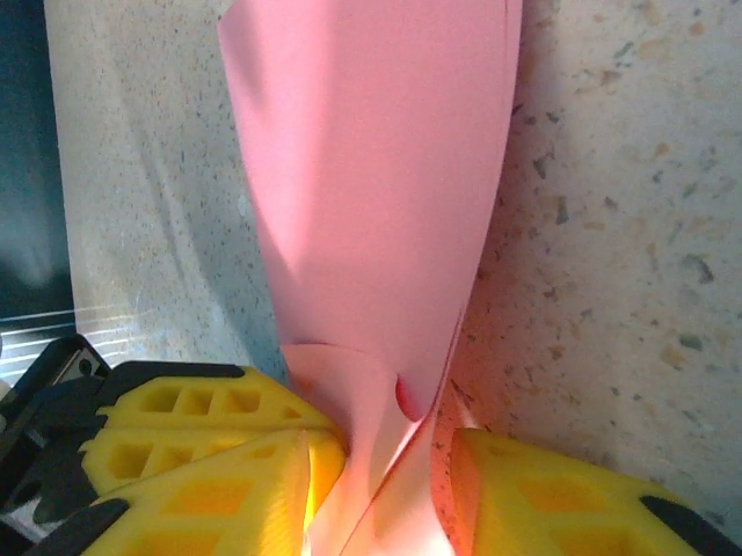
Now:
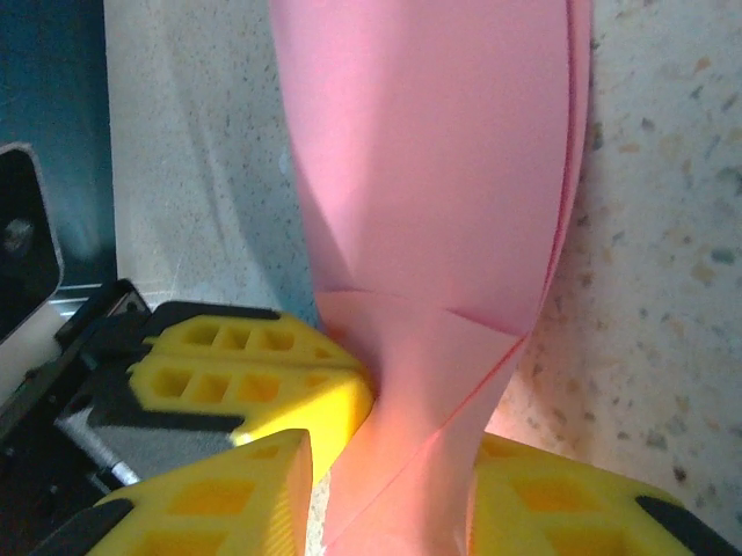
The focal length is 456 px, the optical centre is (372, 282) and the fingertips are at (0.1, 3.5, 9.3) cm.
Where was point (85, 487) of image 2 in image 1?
out of view
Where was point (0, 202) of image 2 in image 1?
out of view
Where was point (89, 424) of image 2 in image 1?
[36, 521]
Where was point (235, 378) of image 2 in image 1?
[199, 449]
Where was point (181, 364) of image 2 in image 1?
[139, 437]
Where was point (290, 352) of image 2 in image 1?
[257, 414]
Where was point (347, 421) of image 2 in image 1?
[318, 485]
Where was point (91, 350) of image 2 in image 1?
[38, 426]
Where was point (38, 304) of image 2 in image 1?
out of view
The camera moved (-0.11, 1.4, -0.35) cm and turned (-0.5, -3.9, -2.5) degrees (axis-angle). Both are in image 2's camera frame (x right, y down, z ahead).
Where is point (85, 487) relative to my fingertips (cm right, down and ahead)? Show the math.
Match in image 1: out of view, so can't triangulate
Depth by eye ≈ 12.1 cm
Right of the camera = (x − centre x) × depth / focal length = (85 − 372) × 12.1 / 456 = -7.6 cm
Down from the camera = (y − centre y) × depth / focal length = (487 − 282) × 12.1 / 456 = 5.4 cm
Offset = (right, down, depth) − fingertips = (-7.6, 5.4, 12.1) − (0.1, 3.5, 9.3) = (-7.7, 1.9, 2.8) cm
Would closing now pinch that exact spot? no
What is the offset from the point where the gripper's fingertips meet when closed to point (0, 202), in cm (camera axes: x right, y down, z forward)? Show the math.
Match in image 1: out of view, so can't triangulate
Depth by eye ≈ 10.5 cm
Right of the camera = (x − centre x) × depth / focal length = (0 − 372) × 10.5 / 456 = -8.6 cm
Down from the camera = (y − centre y) × depth / focal length = (202 − 282) × 10.5 / 456 = -1.8 cm
Offset = (right, down, depth) − fingertips = (-8.6, -1.8, 10.5) − (0.1, 3.5, 9.3) = (-8.7, -5.3, 1.2) cm
Would closing now pinch that exact spot? no
